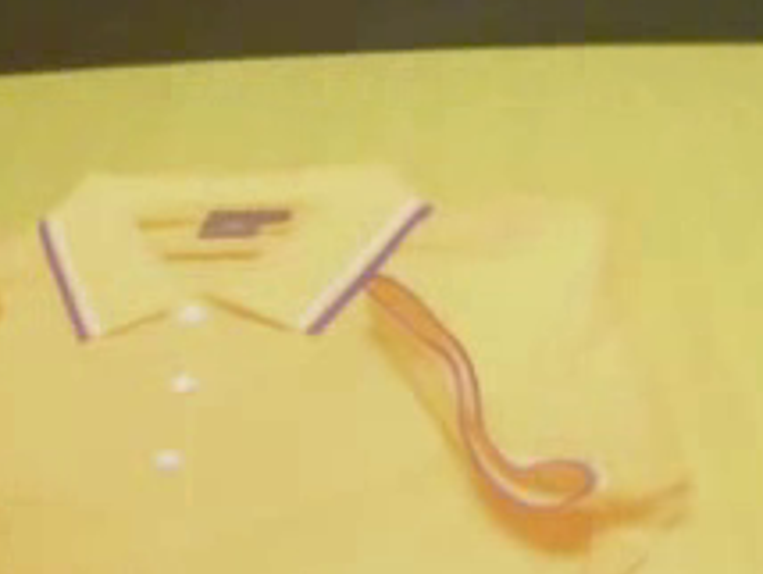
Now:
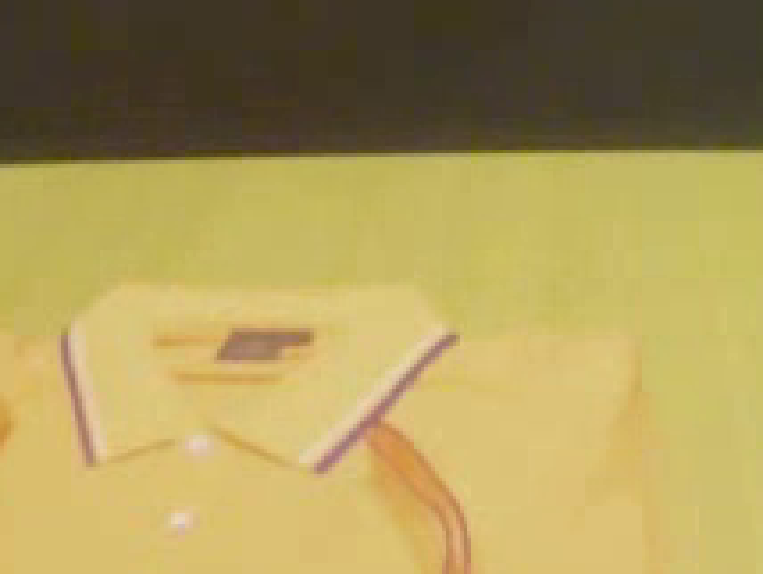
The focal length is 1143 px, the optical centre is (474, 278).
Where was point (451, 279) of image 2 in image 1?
[415, 160]
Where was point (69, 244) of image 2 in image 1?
[29, 149]
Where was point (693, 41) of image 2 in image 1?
out of view
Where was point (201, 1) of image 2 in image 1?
out of view
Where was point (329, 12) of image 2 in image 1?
out of view
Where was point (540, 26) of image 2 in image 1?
out of view
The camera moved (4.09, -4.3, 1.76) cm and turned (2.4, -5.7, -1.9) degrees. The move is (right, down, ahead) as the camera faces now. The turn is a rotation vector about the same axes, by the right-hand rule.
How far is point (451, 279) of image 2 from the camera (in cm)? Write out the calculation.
In image 1: (415, 160)
Lens distortion: too large to triangulate
Estimated depth: about 57.2 cm
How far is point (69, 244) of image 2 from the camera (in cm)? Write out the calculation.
In image 1: (29, 149)
Lens distortion: too large to triangulate
Estimated depth: about 62.5 cm
